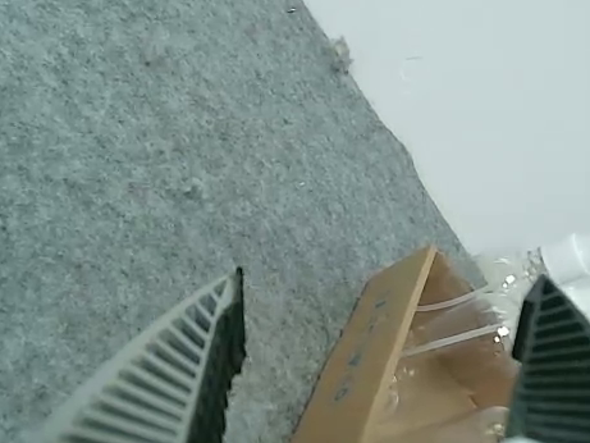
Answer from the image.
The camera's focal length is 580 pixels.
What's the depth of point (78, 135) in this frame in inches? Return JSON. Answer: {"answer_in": 9.5}
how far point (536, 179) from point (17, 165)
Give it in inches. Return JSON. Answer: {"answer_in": 14.9}
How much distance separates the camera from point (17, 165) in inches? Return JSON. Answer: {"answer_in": 8.8}
